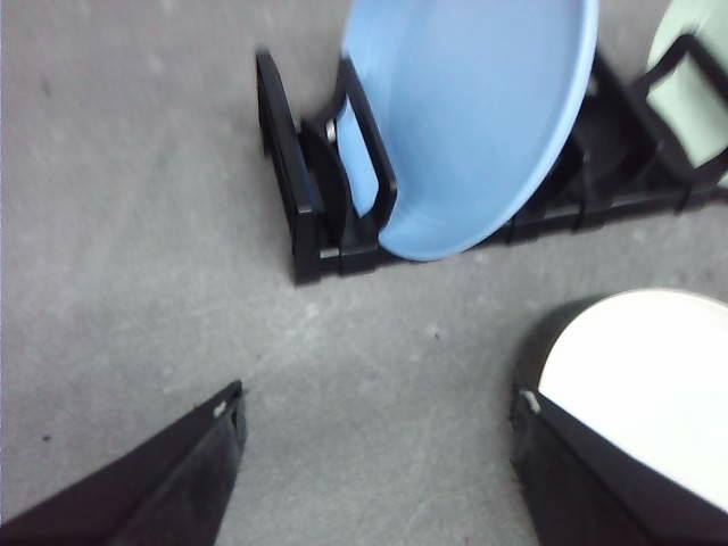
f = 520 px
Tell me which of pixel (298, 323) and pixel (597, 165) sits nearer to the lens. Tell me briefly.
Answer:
Pixel (298, 323), it seems.
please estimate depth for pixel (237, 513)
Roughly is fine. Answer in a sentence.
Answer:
That's 26 centimetres.
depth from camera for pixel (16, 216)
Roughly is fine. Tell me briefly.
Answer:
Depth: 32 centimetres.
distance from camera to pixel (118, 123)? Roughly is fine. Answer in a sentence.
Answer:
I'd say 37 centimetres.
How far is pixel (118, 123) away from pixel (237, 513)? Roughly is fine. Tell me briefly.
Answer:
28 centimetres
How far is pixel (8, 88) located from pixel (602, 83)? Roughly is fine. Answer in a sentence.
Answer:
The distance is about 42 centimetres.
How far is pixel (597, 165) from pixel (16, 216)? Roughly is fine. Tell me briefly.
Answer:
Somewhere around 40 centimetres.
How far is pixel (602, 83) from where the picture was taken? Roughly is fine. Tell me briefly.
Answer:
Roughly 36 centimetres.
